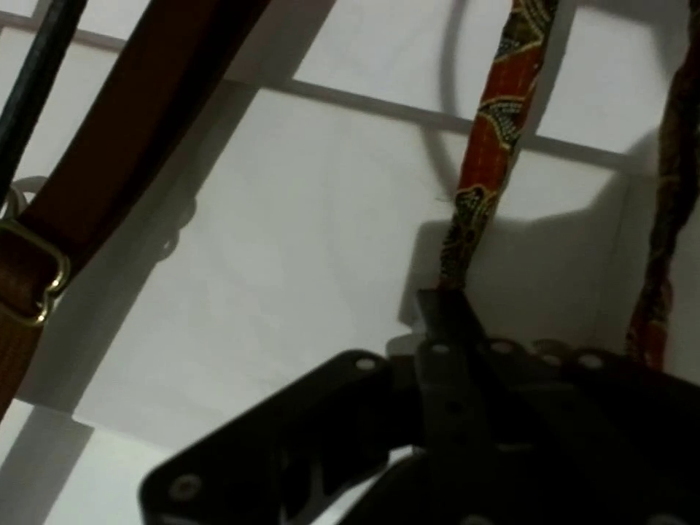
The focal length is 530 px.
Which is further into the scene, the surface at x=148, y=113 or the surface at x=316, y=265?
The surface at x=316, y=265 sits farther back.
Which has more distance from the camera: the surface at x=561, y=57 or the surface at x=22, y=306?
Looks like the surface at x=561, y=57.
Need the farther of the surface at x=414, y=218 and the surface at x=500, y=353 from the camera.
The surface at x=414, y=218, by depth.
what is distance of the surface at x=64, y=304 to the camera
It's about 7.8 inches away.
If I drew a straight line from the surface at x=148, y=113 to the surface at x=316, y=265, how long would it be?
3.0 inches or so.
